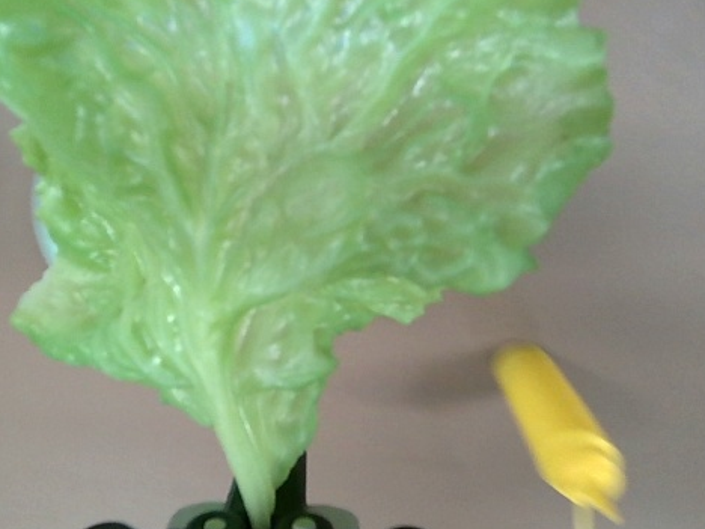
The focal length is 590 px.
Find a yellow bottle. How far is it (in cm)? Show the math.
Pixel: (574, 455)
Endpoints: (535, 463), (603, 432)
Size in the image = √((603 - 535)² + (463 - 432)²) = 75 px
Physical size ≈ 4.8 cm
Distance from the camera = focal length × physical size / size in the image = 590 × 4.8 / 75 = 37.8 cm
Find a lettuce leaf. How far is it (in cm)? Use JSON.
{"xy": [306, 121], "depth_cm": 10.4}
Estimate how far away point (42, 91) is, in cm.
10.1
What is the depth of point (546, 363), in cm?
47.0
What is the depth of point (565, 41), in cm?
10.1
